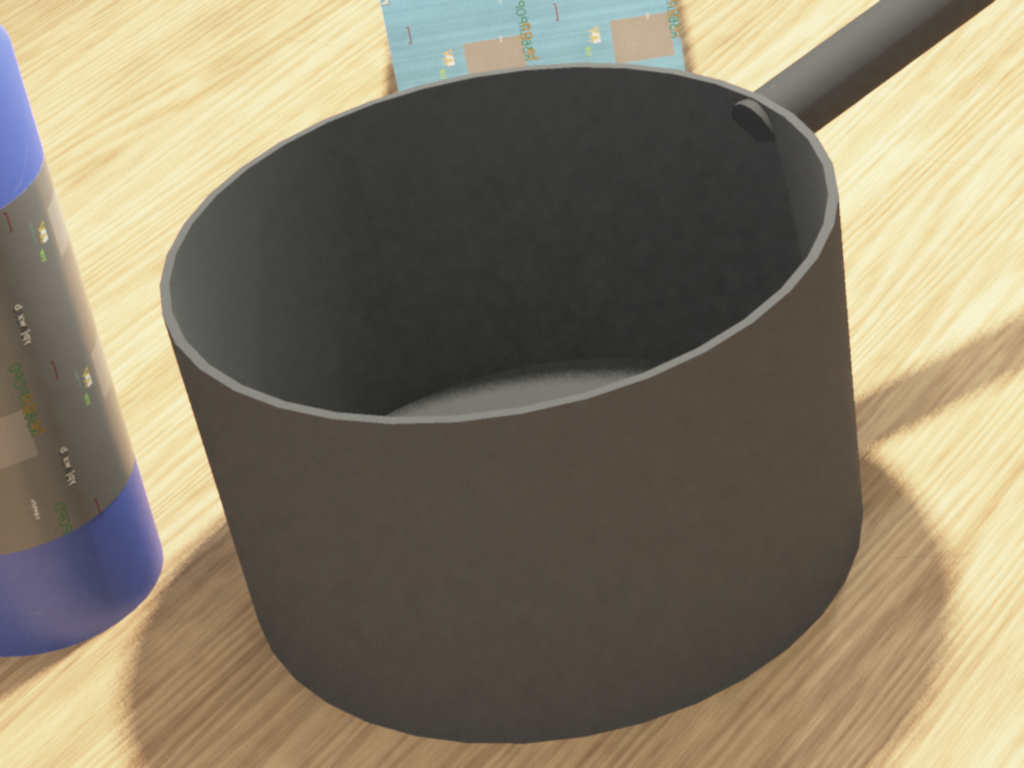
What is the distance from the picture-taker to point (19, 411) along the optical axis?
760 millimetres

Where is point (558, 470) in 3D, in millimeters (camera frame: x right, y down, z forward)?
(12, 23, 678)

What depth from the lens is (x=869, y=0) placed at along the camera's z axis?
1.088 meters

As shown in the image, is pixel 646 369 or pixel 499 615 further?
pixel 646 369

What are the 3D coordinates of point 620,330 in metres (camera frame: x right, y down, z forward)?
(0.037, -0.018, 0.877)

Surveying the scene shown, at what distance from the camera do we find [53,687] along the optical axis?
0.790 metres

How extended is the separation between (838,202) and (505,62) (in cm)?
32.9

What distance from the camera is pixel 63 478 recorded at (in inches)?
30.65

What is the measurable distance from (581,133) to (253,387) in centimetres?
13.5

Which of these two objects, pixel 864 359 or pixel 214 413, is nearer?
pixel 214 413

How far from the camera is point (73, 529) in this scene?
2.584ft

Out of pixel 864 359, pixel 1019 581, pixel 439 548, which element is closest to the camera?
pixel 439 548

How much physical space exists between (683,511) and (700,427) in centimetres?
2.6

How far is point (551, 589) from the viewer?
700 millimetres

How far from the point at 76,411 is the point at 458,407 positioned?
151mm

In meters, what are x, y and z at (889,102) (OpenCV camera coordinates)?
(0.149, -0.111, 1.011)

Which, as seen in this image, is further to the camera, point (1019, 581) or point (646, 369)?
point (646, 369)

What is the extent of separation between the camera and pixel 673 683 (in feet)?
2.390

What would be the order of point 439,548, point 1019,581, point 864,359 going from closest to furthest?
point 439,548, point 1019,581, point 864,359

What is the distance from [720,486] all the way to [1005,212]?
10.78 inches

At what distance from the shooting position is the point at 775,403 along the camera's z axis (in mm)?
705

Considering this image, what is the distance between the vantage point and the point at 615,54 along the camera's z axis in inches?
40.74

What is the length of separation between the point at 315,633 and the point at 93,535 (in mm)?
92
